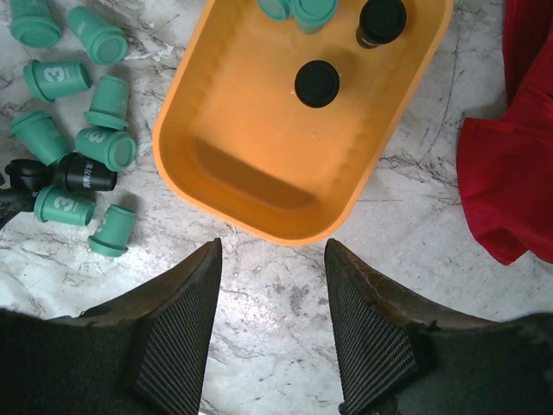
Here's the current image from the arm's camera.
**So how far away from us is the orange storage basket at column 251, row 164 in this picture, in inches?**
12.6

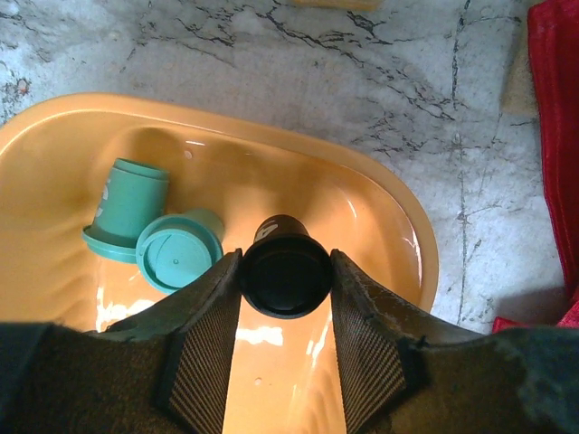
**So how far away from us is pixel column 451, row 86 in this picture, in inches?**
6.6

